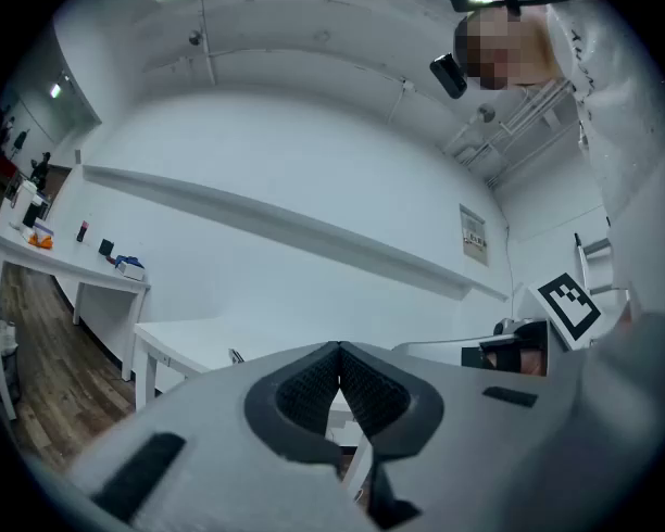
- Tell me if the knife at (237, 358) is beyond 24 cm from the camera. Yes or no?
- yes
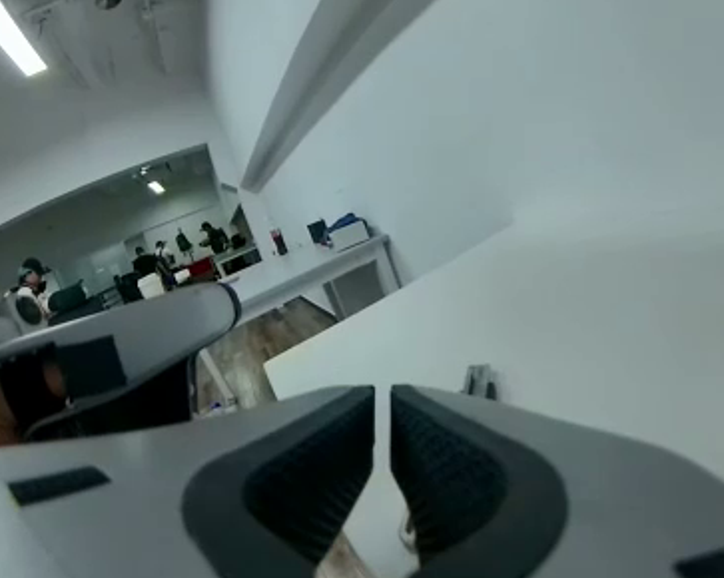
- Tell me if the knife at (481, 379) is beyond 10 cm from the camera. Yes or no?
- yes
